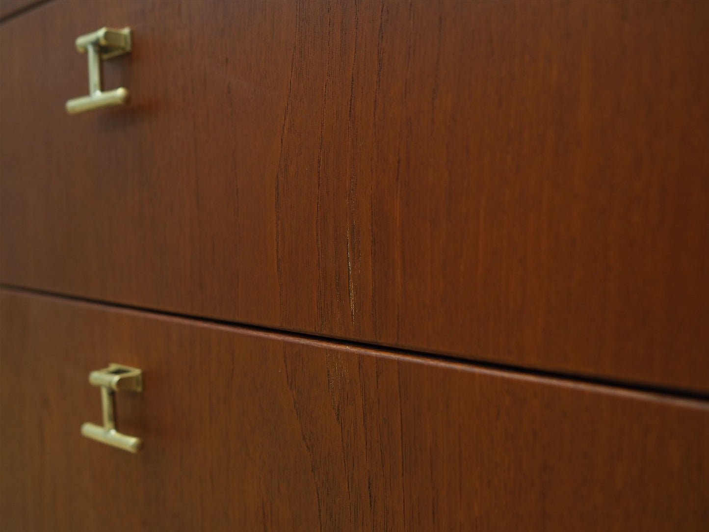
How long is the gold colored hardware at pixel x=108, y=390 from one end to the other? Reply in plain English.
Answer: It's 1.7 in long.
